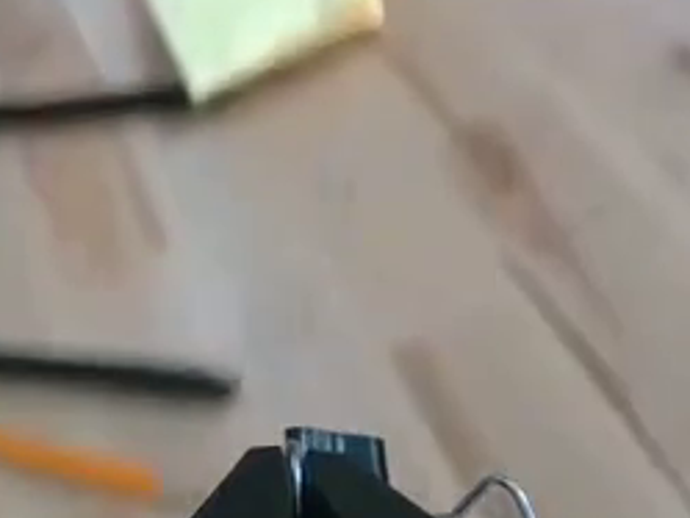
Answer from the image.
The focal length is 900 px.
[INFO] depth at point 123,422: 272 mm
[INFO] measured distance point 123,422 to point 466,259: 116 mm
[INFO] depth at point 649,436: 233 mm
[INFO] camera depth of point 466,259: 277 mm
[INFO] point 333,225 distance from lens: 298 mm
